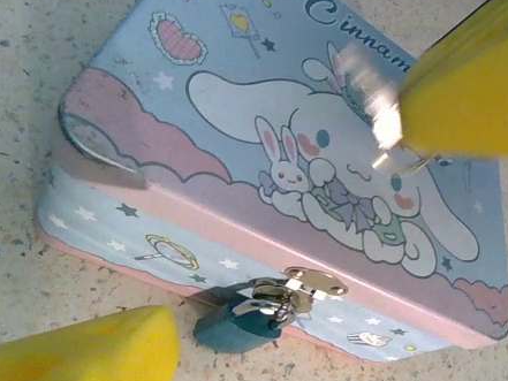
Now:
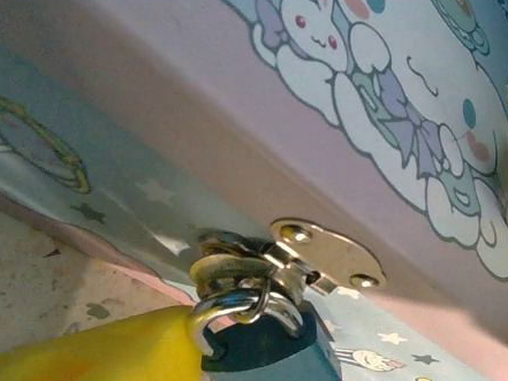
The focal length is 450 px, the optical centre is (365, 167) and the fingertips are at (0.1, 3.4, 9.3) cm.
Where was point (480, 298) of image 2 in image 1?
[409, 291]
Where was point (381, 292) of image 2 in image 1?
[351, 295]
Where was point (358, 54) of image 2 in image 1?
[315, 178]
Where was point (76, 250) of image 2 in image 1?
[192, 300]
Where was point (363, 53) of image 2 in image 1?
[317, 176]
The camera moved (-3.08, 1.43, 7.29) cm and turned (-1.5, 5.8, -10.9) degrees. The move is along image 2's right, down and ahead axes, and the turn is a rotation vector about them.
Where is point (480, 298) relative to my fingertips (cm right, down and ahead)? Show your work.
In image 1: (409, 291)
Lens distortion: small
Without the rotation = (409, 291) rotated by (1.5, -5.8, 10.9) degrees = (341, 280)
Shift in x = 341 - 480 = -139 px
Pixels from centre = 341 - 365 = -24 px
Depth = (focal length * move right - pixels from centre * move ahead) / shift = (450 * (-3.08) - (-24) * 7.29) / (-139) = (-1386 - (-174.96)) / (-139) = -1211.04 / (-139) = 8.7 cm
Right of the camera = (x - centre x) * depth / focal length = (480 - 365) * 8.7 / 450 = 2.2 cm
Down from the camera = (y - centre y) * depth / focal length = (298 - 167) * 8.7 / 450 = 2.5 cm
From the fingertips = (right, down, depth) - fingertips = (2.2, 2.5, 8.7) - (0.1, 3.4, 9.3) = (2.1, -0.9, -0.6) cm
Between the fingers? maybe
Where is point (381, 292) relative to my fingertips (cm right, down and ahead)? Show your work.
In image 1: (351, 295)
Lens distortion: small
Without the rotation = (351, 295) rotated by (1.5, -5.8, 10.9) degrees = (283, 274)
Shift in x = 283 - 381 = -98 px
Pixels from centre = 283 - 365 = -82 px
Depth = (focal length * move right - pixels from centre * move ahead) / shift = (450 * (-3.08) - (-82) * 7.29) / (-98) = (-1386 - (-597.78)) / (-98) = -788.22 / (-98) = 8.0 cm
Right of the camera = (x - centre x) * depth / focal length = (381 - 365) * 8.0 / 450 = 0.3 cm
Down from the camera = (y - centre y) * depth / focal length = (292 - 167) * 8.0 / 450 = 2.2 cm
From the fingertips = (right, down, depth) - fingertips = (0.3, 2.2, 8.0) - (0.1, 3.4, 9.3) = (0.2, -1.2, -1.3) cm
Between the fingers? maybe
